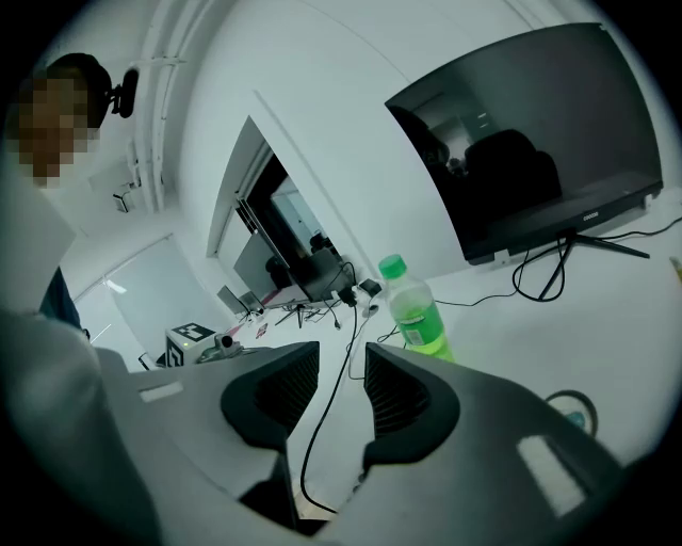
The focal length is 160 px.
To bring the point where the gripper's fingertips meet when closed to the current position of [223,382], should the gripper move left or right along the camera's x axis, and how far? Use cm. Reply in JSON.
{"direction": "left", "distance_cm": 3.5}

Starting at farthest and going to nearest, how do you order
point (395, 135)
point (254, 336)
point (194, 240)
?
1. point (194, 240)
2. point (254, 336)
3. point (395, 135)

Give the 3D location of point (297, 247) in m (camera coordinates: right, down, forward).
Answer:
(-0.333, -0.158, 1.225)

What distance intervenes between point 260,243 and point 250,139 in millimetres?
684

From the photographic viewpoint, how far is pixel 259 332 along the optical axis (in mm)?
1016

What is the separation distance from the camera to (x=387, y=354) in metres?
0.078

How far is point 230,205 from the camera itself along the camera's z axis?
1.247 meters

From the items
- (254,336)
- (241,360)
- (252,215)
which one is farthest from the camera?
(252,215)

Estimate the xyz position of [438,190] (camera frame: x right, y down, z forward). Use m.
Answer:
(0.188, -0.150, 0.265)

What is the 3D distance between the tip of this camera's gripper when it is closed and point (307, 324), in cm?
67.2

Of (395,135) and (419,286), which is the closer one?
(419,286)

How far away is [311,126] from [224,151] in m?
0.702

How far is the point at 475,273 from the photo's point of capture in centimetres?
37.9

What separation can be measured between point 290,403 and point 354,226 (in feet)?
1.979

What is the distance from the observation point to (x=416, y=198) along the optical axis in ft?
1.504

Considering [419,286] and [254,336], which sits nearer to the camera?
[419,286]

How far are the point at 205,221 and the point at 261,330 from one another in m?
1.340

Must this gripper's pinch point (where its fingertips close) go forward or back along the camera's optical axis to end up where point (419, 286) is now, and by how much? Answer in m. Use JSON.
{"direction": "forward", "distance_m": 0.070}

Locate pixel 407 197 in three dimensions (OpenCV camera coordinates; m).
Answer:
(0.213, -0.225, 0.470)

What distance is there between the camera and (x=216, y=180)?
3.062ft

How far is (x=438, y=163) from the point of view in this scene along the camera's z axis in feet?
0.780

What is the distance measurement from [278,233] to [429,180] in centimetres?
115.6

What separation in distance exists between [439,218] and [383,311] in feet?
1.137

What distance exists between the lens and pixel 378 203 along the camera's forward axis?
1.728 feet

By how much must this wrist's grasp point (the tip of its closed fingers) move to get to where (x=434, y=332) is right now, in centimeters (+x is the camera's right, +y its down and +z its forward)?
(12.6, 2.8, 7.4)

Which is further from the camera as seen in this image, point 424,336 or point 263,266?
point 263,266

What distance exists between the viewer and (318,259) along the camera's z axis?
0.681 meters
